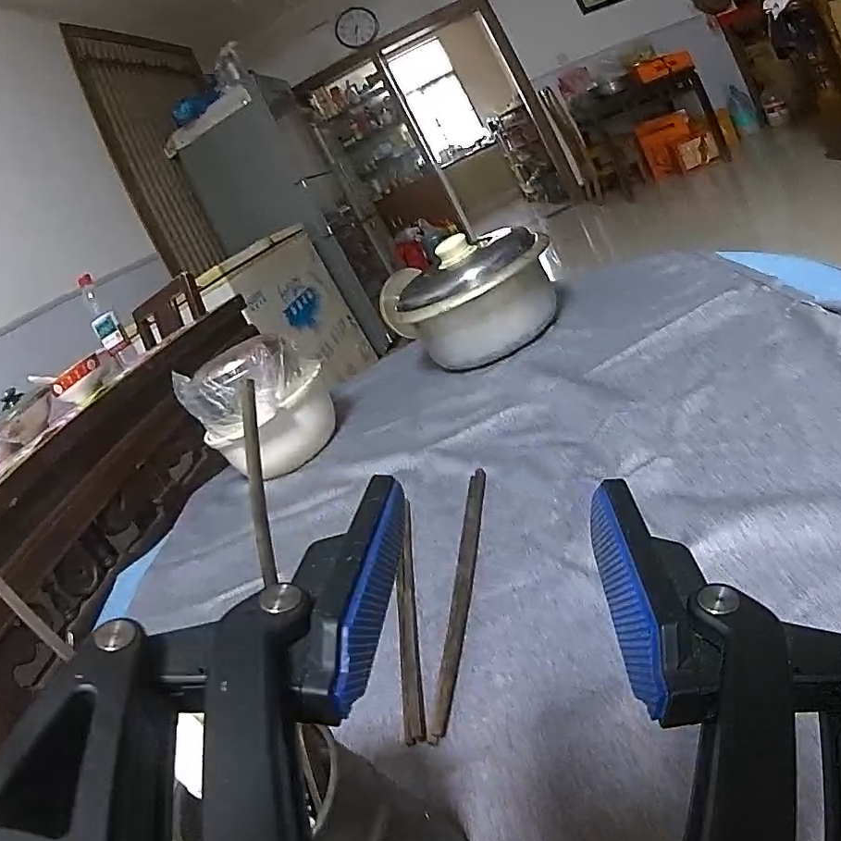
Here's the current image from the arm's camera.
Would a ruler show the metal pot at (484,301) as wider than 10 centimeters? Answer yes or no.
Yes
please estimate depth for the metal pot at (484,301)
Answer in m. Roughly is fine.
0.64 meters
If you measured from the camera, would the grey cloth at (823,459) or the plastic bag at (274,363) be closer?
The grey cloth
